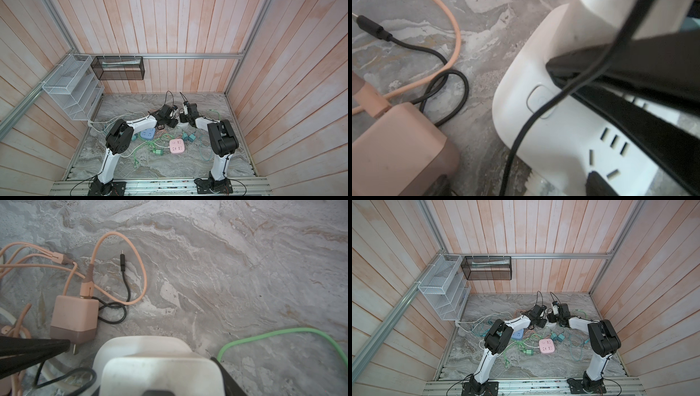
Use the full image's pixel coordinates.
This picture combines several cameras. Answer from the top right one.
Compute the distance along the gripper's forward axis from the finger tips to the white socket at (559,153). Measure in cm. 1.1 cm
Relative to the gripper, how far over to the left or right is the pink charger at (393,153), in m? Left: 0.062 m
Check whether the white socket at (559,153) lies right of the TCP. Yes
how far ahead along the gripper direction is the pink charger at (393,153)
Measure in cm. 0.8 cm
